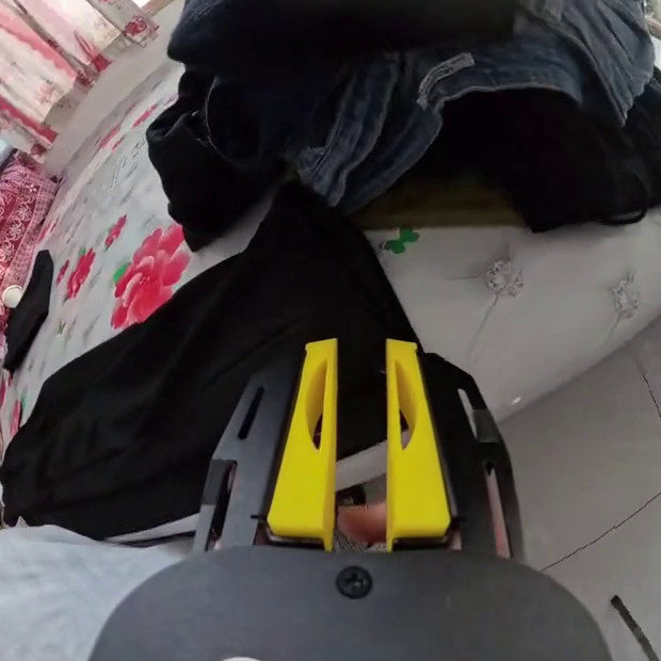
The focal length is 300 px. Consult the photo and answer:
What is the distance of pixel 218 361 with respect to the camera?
353 mm

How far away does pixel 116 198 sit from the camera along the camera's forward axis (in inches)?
30.39

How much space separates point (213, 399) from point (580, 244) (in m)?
0.457

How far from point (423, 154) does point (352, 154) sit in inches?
3.82

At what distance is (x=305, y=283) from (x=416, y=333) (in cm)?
13.9

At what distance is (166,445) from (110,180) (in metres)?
1.102

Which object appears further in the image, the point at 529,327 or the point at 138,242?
the point at 138,242

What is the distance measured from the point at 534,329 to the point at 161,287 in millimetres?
557

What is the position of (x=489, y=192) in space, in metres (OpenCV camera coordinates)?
(0.180, -0.162, 0.296)

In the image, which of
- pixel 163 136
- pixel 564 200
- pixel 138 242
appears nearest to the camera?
pixel 564 200

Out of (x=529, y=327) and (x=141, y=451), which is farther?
(x=141, y=451)

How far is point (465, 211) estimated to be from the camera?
305 mm

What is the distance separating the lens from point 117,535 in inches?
14.03

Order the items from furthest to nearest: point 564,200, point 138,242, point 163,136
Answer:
1. point 138,242
2. point 163,136
3. point 564,200

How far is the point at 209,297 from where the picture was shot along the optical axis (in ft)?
1.260

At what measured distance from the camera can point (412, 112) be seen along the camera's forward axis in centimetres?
25.8

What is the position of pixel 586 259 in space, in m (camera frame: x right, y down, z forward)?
(0.273, -0.082, 0.245)

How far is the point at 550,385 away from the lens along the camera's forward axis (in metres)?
0.248

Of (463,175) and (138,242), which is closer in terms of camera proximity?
(463,175)

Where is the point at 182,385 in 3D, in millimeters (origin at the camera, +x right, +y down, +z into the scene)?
(-193, 69, 359)

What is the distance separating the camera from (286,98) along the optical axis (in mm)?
232

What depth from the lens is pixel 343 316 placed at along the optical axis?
0.317 m

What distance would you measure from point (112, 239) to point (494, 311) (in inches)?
34.65
